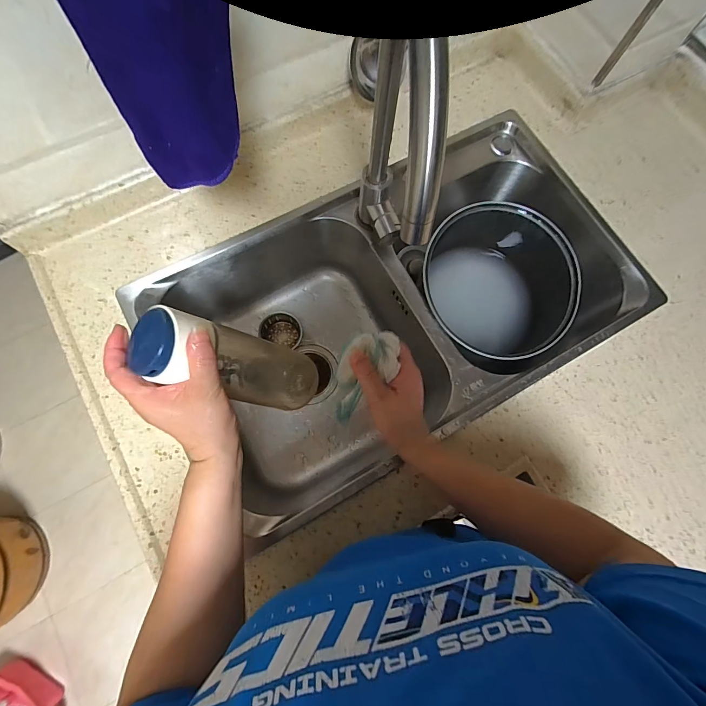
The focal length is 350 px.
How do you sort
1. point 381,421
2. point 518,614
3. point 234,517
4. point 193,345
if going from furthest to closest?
point 381,421 > point 234,517 > point 193,345 > point 518,614

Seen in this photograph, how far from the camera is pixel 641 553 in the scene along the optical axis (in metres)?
0.283

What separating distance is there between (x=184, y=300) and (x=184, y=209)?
13.6 centimetres

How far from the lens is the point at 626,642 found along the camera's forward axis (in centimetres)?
16.8

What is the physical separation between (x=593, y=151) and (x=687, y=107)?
0.163m

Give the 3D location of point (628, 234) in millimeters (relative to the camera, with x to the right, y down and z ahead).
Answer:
(417, -179, 534)

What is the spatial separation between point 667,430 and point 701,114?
1.663 ft

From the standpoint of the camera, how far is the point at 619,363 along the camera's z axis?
49.0 centimetres

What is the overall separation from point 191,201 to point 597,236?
62.0 cm

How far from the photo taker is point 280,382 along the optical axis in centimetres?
43.2

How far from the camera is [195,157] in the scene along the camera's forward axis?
0.290 meters

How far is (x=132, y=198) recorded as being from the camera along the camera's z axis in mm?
503

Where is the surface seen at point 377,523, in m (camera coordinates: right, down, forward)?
(0.030, 0.208, 0.430)

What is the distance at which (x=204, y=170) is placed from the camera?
0.978 feet

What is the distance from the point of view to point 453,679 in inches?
6.55

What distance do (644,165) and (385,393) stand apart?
1.938ft

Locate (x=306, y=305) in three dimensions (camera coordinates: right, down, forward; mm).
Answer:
(-89, -92, 674)

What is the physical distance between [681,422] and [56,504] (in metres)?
1.640

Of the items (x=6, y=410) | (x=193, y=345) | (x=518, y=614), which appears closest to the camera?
(x=518, y=614)

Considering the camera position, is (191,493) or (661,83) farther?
(661,83)

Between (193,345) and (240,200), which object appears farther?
(240,200)

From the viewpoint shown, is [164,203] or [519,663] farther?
[164,203]

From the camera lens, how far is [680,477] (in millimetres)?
459
